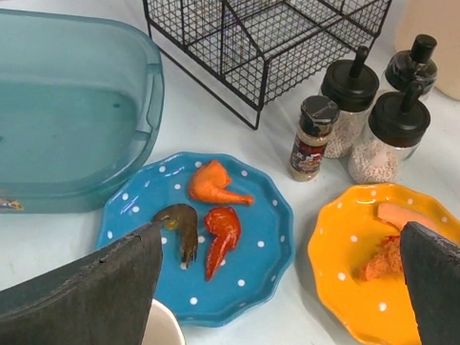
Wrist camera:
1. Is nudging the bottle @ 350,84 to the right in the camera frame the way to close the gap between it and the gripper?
no
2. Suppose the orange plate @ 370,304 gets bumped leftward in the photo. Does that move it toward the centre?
yes
